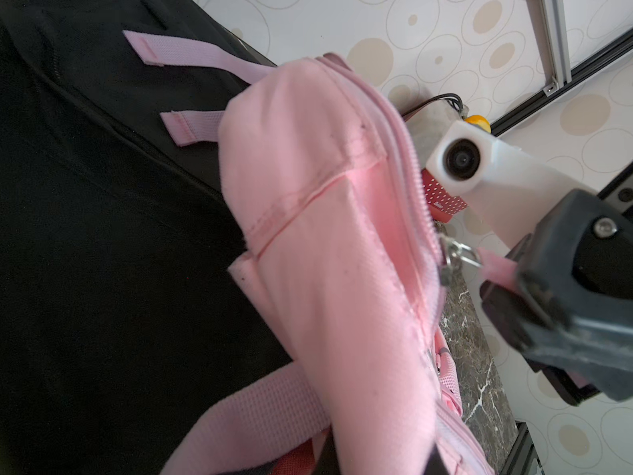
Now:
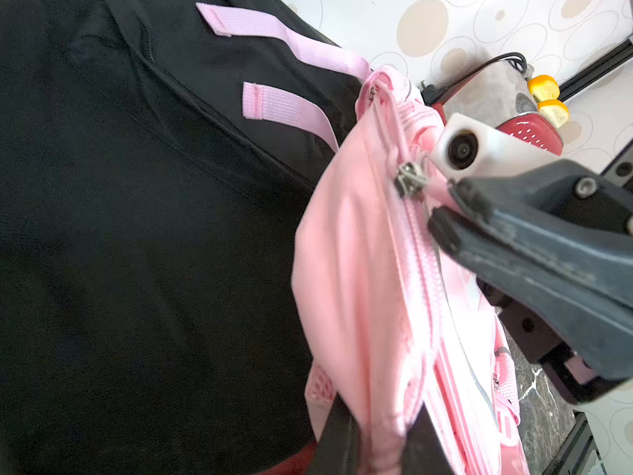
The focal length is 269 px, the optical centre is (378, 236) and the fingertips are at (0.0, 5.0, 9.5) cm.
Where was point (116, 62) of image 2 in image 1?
[7, 77]
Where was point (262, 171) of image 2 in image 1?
[192, 201]
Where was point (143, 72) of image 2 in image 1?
[46, 92]
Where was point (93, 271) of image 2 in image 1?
out of view
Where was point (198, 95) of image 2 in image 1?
[117, 119]
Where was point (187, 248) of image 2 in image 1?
[89, 293]
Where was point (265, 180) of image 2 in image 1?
[195, 211]
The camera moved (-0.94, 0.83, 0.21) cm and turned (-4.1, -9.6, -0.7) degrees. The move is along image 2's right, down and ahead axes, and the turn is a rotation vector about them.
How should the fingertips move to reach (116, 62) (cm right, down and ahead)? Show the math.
In image 1: (7, 77)
Lens distortion: small, but non-square pixels can throw off triangulation
Depth by eye ≈ 16.8 cm
Right of the camera ≈ -16.4 cm
Down from the camera ≈ -10.2 cm
From the fingertips = (right, down, depth) − fingertips = (-16.4, -10.2, 16.8) − (0.0, 5.0, 9.5) = (-16.4, -15.2, 7.3) cm
Between the fingers? no
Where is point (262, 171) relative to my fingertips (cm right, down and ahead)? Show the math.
In image 1: (192, 201)
Lens distortion: small, but non-square pixels can throw off triangulation
Depth by eye ≈ 21.9 cm
Right of the camera ≈ -9.4 cm
Down from the camera ≈ -4.9 cm
From the fingertips = (right, down, depth) − fingertips = (-9.4, -4.9, 21.9) − (0.0, 5.0, 9.5) = (-9.4, -9.9, 12.4) cm
Between the fingers? no
